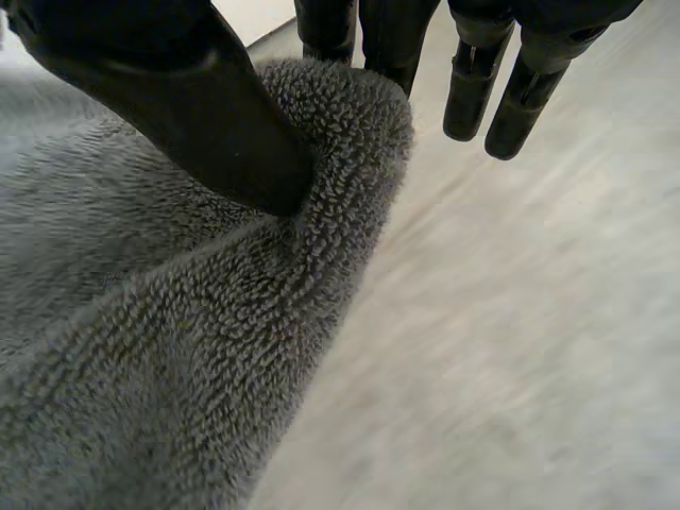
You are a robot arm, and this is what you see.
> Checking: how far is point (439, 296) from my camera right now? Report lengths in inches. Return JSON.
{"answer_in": 23.2}
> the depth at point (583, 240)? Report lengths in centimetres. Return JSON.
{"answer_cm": 59.4}
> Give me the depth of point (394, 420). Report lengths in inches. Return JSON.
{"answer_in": 22.3}
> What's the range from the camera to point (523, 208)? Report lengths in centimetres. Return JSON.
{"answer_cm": 60.9}
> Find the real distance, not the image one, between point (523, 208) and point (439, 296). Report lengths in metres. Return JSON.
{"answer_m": 0.181}
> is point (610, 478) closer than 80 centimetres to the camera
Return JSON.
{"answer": true}
